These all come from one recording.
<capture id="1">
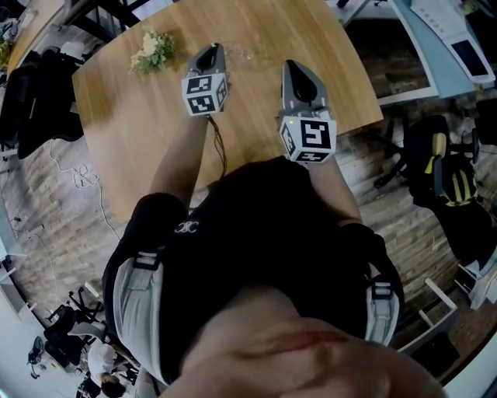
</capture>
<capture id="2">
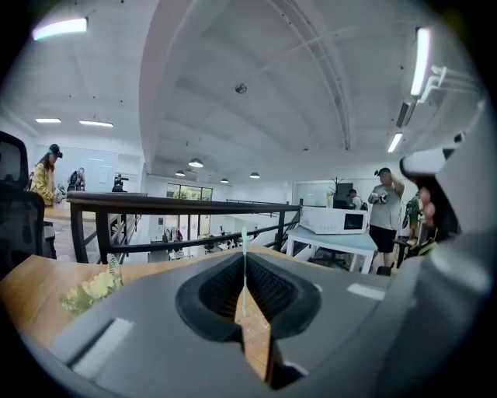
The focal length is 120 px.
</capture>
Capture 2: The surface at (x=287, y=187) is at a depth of 5.97 metres.
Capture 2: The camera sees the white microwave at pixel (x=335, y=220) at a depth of 0.94 metres.
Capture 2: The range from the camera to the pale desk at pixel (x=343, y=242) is 0.78 metres.
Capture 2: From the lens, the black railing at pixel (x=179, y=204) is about 0.53 metres away.
